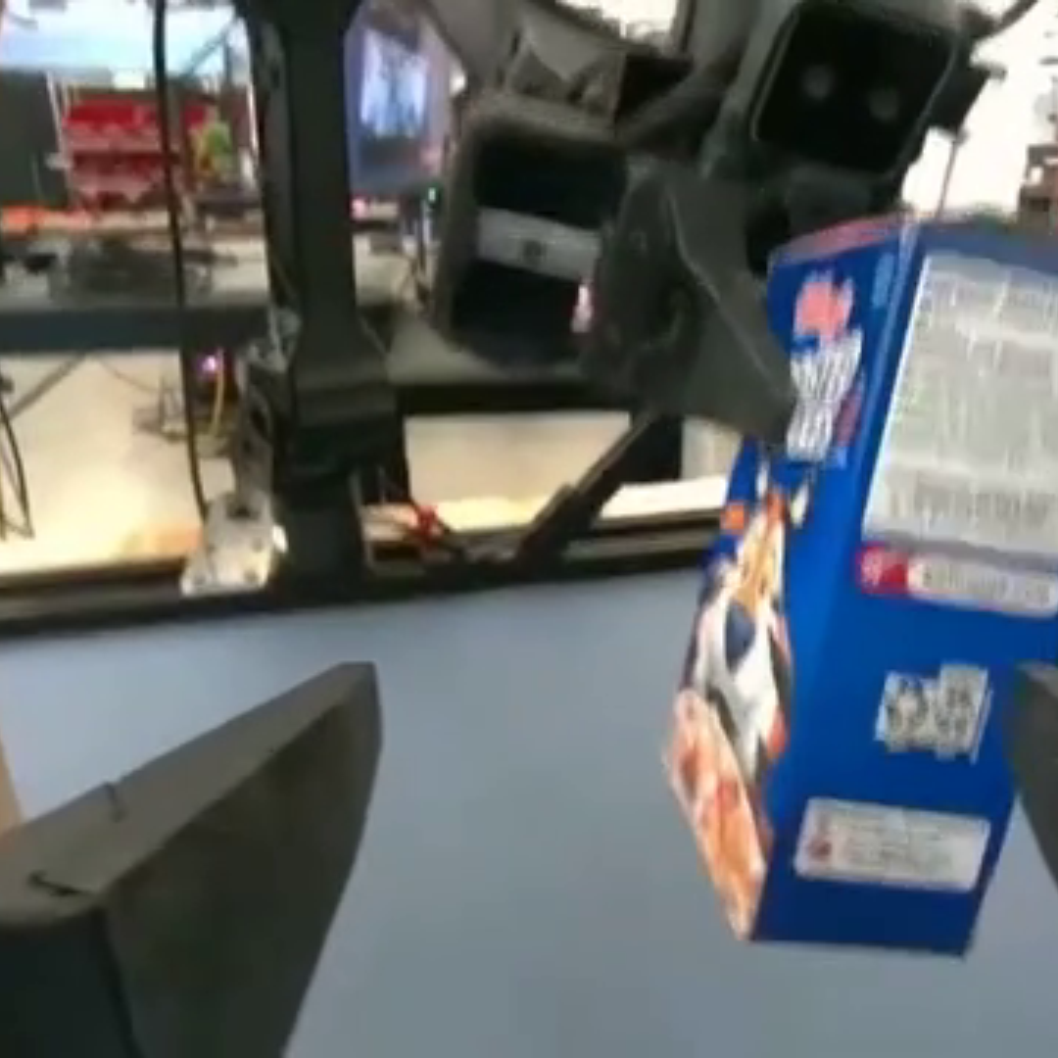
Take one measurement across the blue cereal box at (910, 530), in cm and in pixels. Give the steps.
Physical size ≈ 11.7 cm
Edges: (820, 941), (978, 223)
Apparent size = sqrt((978 - 820)^2 + (941 - 223)^2) = 735 px
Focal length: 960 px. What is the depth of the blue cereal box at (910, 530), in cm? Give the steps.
Depth = focal length * physical size / apparent size = 960 * 11.7 / 735 = 15.3 cm
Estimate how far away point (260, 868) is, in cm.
7.8
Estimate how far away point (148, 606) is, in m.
0.579
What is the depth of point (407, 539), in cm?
65.0
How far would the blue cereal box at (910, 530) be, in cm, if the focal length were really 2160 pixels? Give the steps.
Depth = focal length * physical size / apparent size = 2160 * 11.7 / 735 = 34.4 cm
